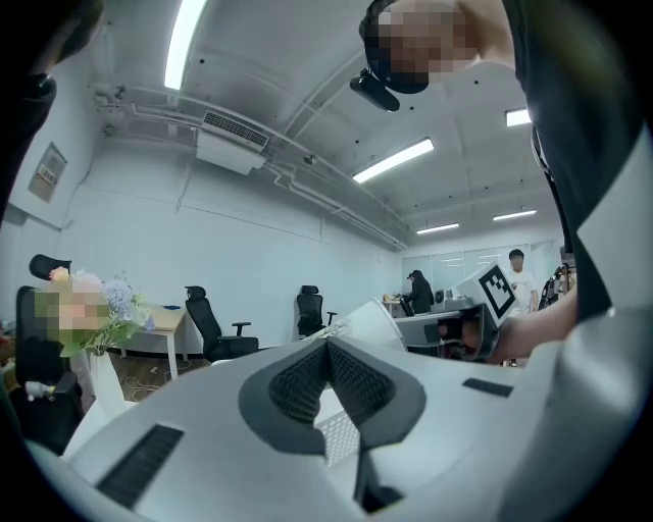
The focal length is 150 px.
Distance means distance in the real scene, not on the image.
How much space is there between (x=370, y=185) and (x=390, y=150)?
117.2 centimetres

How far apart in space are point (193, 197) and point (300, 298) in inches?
95.09

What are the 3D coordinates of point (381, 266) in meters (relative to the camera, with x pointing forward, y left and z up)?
(4.843, -1.787, -0.176)

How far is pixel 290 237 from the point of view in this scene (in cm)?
284.0

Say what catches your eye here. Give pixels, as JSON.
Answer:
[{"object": "cup", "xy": [373, 321]}]

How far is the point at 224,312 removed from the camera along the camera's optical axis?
6.515ft

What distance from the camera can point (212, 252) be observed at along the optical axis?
1955 millimetres

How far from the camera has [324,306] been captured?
321.1cm

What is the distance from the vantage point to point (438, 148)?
209.3cm

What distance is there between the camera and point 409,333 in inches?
5.68

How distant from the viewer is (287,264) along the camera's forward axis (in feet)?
9.008

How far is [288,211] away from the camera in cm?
285.2

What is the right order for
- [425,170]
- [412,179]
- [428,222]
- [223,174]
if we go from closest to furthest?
[223,174]
[425,170]
[412,179]
[428,222]

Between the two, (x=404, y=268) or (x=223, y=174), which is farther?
(x=404, y=268)

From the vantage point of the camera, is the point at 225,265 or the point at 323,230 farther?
the point at 323,230

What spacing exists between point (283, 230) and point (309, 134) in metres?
1.769

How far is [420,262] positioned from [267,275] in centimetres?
499.2

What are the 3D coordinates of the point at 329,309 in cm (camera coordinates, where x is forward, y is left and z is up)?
(327.0, -6.4, -105.4)
